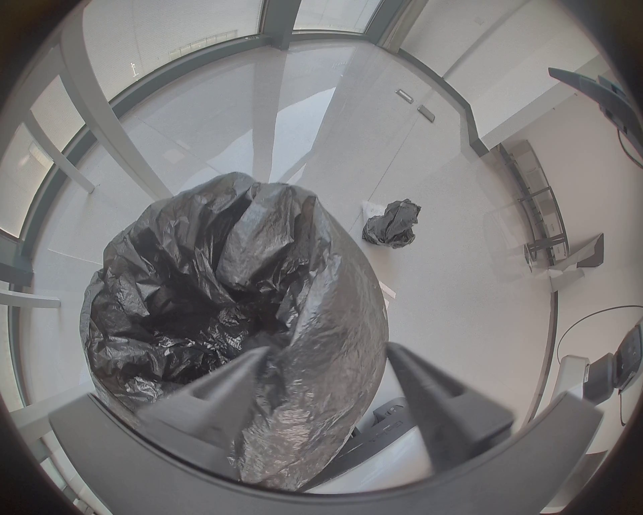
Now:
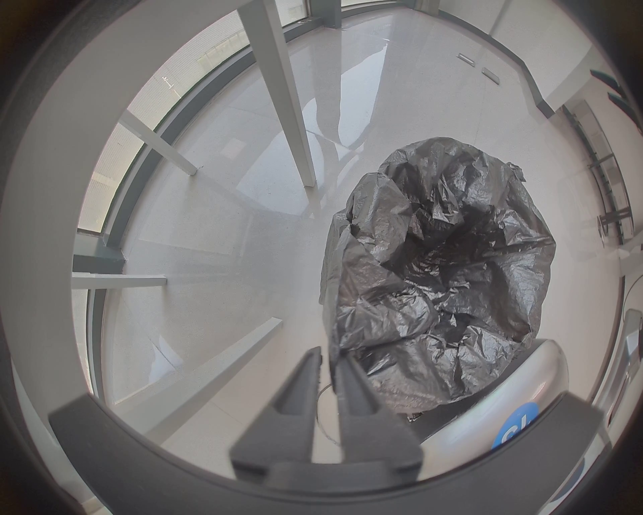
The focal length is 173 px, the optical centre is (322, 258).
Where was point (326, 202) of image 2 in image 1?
hidden
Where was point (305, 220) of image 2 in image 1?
hidden
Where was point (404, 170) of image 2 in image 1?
[150, 236]
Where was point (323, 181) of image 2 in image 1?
hidden
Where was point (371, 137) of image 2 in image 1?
[259, 168]
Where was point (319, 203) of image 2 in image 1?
hidden
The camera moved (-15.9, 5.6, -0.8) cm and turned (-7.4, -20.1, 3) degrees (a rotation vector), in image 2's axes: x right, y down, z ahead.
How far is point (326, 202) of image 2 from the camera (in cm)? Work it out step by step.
Match in image 1: hidden, so can't triangulate
Estimated depth ≈ 38.2 cm
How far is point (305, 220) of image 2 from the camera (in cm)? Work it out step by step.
Match in image 1: hidden, so can't triangulate
Estimated depth ≈ 38.2 cm
